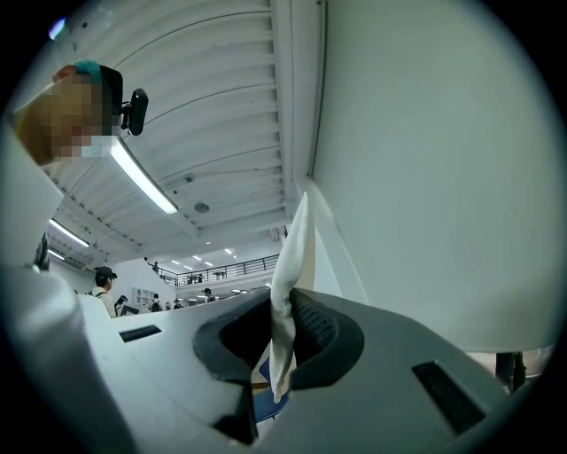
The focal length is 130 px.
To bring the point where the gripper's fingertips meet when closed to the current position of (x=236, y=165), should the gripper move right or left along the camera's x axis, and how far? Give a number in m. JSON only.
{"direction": "left", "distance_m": 0.589}

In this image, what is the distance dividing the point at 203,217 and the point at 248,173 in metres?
1.22

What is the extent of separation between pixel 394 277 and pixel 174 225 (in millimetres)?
3085

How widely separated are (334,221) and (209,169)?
1.57 m

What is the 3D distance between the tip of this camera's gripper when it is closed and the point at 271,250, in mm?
4590

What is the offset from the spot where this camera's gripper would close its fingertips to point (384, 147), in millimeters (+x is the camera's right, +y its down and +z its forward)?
(485, -436, 398)

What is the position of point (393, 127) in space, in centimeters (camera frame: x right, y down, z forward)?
(47.5, -43.6, 40.6)

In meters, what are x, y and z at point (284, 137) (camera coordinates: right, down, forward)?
(-0.001, -0.900, 1.210)

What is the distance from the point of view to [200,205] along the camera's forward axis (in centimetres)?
146.1

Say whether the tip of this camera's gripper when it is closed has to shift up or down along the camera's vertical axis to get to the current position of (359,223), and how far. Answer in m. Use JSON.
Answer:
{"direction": "up", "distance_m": 0.075}

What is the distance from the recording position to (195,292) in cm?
433.5

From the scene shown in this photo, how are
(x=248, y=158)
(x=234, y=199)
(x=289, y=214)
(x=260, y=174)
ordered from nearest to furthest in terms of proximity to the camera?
(x=248, y=158) → (x=260, y=174) → (x=234, y=199) → (x=289, y=214)

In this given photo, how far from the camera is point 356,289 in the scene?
0.95 meters

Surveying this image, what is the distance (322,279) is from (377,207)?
101.2 centimetres

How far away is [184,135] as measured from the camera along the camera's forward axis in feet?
3.35

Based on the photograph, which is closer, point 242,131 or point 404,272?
point 404,272

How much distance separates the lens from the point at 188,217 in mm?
2052

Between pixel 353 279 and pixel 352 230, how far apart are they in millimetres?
403

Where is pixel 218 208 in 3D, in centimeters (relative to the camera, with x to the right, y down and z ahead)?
(-111.5, -30.4, 210.2)

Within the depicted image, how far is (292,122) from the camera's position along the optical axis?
3.485 ft

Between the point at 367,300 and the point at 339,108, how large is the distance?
142.0cm

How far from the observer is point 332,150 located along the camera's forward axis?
0.96 metres

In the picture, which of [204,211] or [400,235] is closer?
[400,235]

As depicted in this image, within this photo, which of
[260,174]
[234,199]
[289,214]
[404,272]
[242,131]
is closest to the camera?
[404,272]

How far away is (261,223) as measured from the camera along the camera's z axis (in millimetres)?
2475

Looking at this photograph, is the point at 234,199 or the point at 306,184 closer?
the point at 306,184

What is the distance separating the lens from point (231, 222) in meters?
2.50
